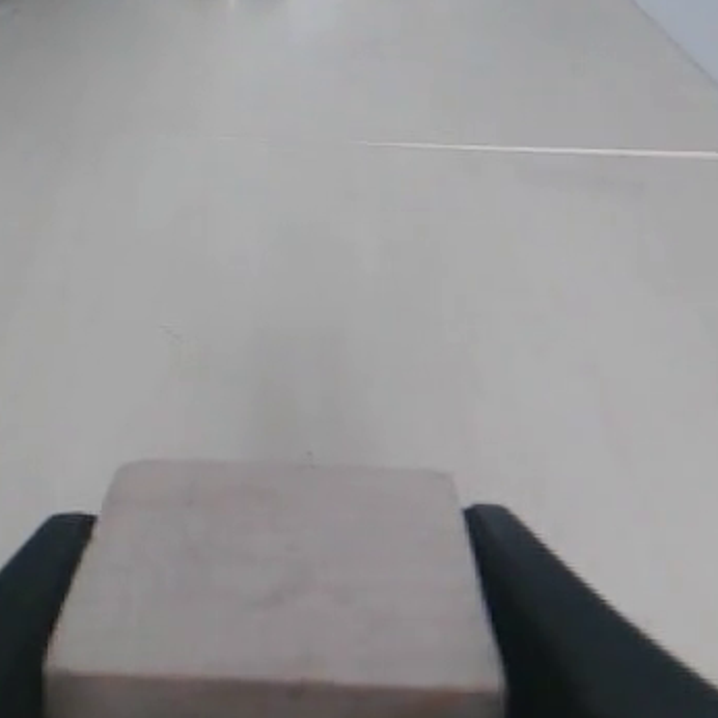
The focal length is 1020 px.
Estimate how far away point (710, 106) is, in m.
0.849
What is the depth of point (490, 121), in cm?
81.7
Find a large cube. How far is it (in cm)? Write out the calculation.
Position in the image: (274, 671)
Endpoints: (48, 652), (494, 652)
Size in the image = 494 - 48 = 446 px
Actual size ≈ 3.7 cm
Depth = focal length · actual size / size in the image = 1020 · 3.7 / 446 = 8.5 cm
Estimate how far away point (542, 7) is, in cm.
108.1
